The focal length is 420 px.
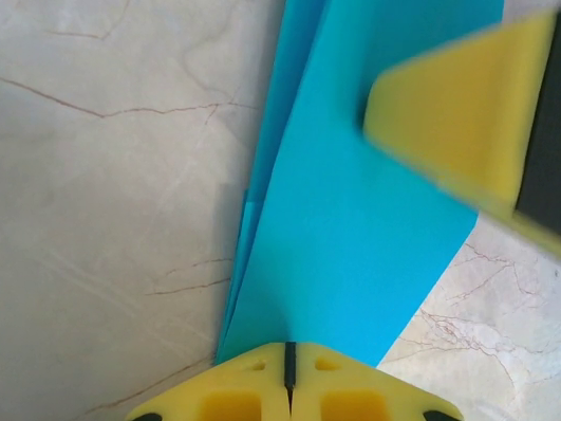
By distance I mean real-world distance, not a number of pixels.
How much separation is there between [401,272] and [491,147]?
5.3 cm

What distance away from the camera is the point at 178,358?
0.261 ft

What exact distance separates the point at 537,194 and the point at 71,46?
7.8 centimetres

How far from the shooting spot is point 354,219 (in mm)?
102

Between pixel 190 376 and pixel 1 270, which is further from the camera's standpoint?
pixel 190 376

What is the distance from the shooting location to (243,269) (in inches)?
3.39

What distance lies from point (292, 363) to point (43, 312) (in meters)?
0.043

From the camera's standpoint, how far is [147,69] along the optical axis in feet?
0.231

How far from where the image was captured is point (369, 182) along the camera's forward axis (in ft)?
0.341

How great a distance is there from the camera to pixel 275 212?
88 mm

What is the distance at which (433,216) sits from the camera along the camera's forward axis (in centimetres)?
12.2

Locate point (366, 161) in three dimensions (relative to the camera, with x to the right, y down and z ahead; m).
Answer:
(0.021, -0.012, 0.102)

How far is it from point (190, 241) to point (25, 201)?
0.091 feet

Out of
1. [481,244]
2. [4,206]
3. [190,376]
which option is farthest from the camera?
[481,244]

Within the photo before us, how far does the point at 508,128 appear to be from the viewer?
69 mm

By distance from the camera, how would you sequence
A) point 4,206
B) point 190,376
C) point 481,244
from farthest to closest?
point 481,244, point 190,376, point 4,206

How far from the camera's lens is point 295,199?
9.1cm

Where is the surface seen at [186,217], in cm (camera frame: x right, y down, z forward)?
(-1.7, 0.1, 7.8)

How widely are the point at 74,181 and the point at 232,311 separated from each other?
0.040 metres

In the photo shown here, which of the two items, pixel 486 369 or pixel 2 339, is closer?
pixel 2 339

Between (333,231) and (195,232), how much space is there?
0.035m

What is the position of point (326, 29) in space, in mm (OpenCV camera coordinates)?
(10, -40, 91)
